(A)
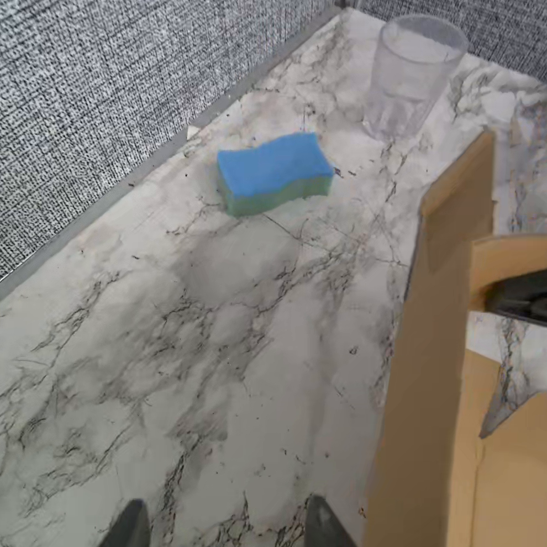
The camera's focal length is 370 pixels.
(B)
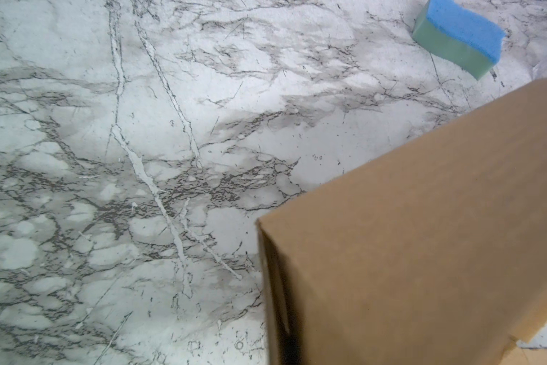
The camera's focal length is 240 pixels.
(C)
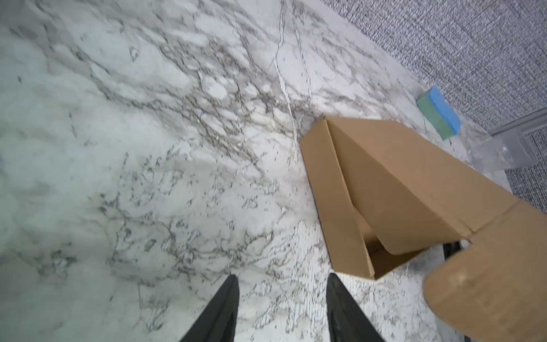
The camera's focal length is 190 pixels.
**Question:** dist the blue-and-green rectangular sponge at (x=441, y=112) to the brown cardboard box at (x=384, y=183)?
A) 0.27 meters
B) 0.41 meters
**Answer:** B

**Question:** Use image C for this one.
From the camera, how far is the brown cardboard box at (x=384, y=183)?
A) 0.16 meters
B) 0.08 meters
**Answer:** A

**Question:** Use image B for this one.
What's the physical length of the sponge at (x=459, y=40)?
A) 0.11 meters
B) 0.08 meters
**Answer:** A

